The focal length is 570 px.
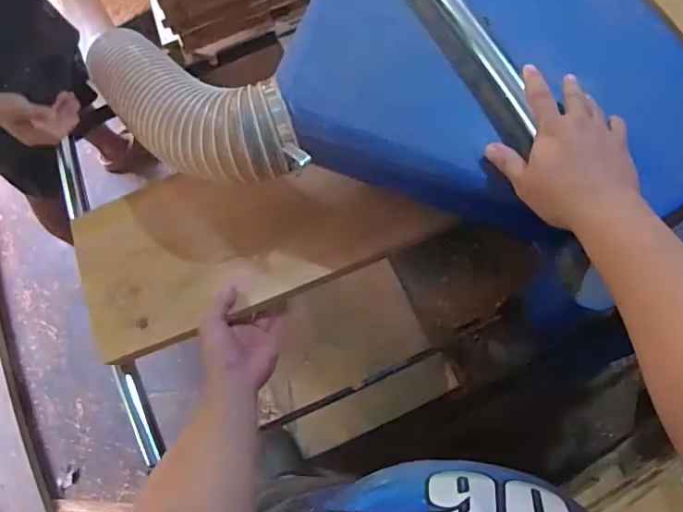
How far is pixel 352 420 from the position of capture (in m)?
1.17

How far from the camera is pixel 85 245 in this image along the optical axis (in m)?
0.71

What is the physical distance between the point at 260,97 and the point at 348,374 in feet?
2.65

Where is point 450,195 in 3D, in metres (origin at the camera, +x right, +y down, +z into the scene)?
(0.107, -0.059, 0.553)

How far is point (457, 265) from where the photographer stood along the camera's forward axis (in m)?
0.71

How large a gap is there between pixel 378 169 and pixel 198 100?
8.56 inches

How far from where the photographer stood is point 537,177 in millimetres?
469

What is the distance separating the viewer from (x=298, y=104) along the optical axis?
0.58m

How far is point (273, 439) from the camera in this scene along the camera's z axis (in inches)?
51.22

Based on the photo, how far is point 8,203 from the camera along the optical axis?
1652 mm

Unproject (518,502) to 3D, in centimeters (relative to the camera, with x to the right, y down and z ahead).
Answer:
(12.6, 17.9, 36.9)

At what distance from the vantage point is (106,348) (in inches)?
26.83

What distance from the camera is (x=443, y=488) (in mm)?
388

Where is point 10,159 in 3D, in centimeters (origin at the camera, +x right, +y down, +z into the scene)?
(-66.4, -18.0, 98.8)

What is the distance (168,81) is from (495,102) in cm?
39.4
